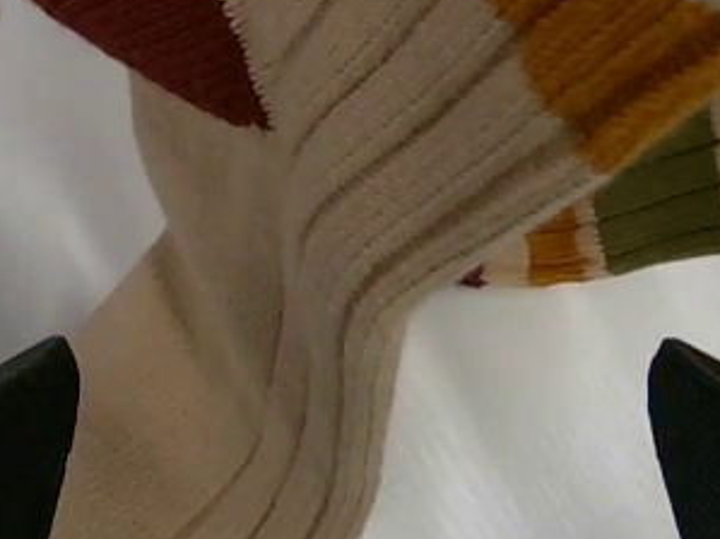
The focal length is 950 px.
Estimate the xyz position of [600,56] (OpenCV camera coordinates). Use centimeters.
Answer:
(1.8, -1.6, 7.1)

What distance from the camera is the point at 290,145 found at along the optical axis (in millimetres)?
107

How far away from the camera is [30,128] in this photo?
22.1cm

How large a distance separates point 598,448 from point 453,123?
18.2cm

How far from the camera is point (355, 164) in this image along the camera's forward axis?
9.6 cm

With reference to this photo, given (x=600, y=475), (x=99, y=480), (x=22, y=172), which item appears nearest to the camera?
(x=99, y=480)

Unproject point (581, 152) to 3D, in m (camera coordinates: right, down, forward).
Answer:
(0.018, -0.009, 0.075)

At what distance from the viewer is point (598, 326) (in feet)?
0.858

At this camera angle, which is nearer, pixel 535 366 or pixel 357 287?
pixel 357 287

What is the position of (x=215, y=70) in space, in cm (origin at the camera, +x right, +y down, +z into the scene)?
(-1.7, -2.3, 11.2)

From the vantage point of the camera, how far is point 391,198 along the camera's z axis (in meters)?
0.094

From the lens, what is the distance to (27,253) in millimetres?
210

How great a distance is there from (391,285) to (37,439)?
6.2 cm

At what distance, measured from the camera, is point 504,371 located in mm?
245

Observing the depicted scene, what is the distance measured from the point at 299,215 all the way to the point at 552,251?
0.136m

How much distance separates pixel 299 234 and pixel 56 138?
13.1 cm

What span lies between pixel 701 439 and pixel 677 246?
0.092 m

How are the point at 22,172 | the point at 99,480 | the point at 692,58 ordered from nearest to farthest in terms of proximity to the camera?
the point at 692,58
the point at 99,480
the point at 22,172

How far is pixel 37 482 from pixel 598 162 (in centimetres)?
9.4

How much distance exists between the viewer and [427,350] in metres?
0.239

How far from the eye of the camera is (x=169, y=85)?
117mm

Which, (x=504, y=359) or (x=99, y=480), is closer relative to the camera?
(x=99, y=480)
